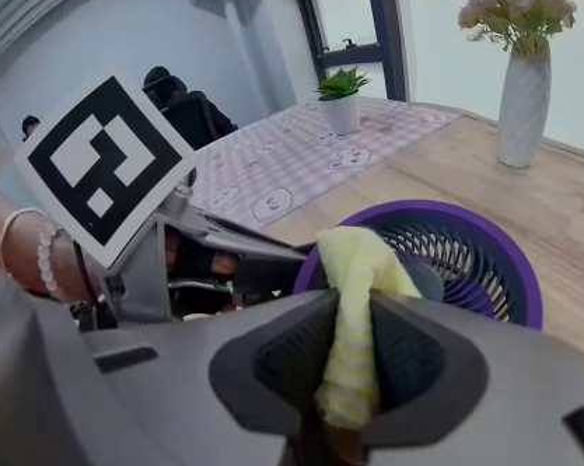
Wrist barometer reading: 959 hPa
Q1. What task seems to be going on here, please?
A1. Moving a cloth into or out of a basket

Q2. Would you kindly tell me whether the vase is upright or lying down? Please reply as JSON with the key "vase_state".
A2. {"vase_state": "upright"}

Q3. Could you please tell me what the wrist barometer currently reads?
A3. The wrist barometer reads 959 hPa.

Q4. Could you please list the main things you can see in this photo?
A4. I can see a gripper holding a yellow cloth, a purple-rimmed basket, a potted plant, a white vase of flowers, a checked tablecloth and a black-and-white marker on a wooden table.

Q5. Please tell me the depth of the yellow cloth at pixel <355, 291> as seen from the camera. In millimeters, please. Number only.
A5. 106

